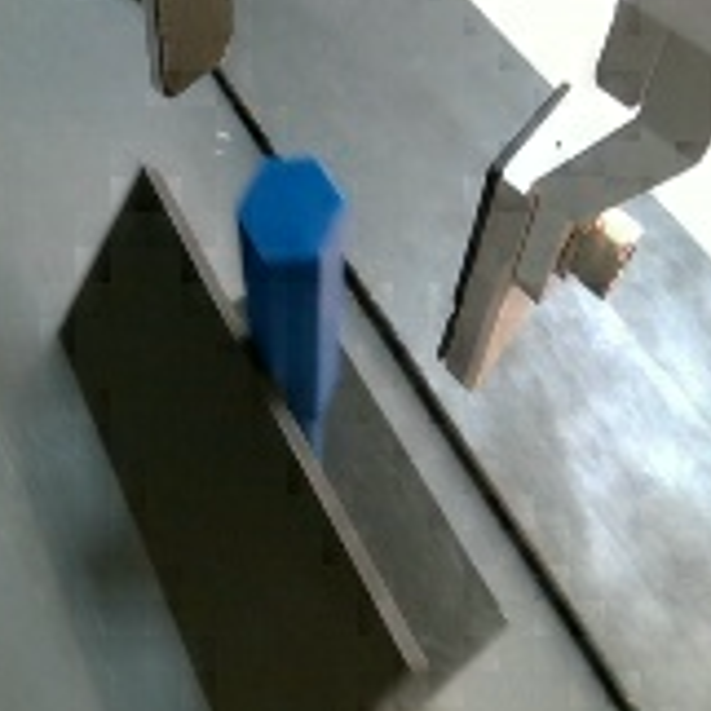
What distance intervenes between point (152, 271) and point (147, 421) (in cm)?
3.0

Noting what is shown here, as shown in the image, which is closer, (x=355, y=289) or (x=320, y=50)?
(x=355, y=289)

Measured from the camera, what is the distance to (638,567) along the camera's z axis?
1.183 ft

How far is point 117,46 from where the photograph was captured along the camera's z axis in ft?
1.246

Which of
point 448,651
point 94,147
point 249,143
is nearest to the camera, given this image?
point 448,651

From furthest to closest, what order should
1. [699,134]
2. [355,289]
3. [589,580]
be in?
[355,289] > [589,580] > [699,134]

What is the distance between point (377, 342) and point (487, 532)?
0.099 meters

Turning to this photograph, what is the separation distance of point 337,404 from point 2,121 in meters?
0.148

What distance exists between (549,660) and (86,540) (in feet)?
0.741

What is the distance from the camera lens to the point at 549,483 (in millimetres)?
375

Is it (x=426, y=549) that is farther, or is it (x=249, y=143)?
(x=249, y=143)

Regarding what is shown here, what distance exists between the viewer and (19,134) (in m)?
0.248

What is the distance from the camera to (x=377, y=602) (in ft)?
0.467

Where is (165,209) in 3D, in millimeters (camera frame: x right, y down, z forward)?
(-50, -29, 178)

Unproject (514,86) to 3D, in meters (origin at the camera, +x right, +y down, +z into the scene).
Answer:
(0.109, -0.141, 0.491)

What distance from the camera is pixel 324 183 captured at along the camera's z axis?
144 mm

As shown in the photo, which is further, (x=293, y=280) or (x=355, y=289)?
(x=355, y=289)

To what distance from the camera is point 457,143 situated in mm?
466

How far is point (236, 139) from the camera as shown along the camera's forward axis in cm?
44.0

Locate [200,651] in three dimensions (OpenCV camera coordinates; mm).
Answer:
(-37, 53, 164)

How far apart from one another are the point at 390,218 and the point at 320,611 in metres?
0.309

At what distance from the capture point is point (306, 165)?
0.476ft

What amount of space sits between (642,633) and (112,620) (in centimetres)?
27.7
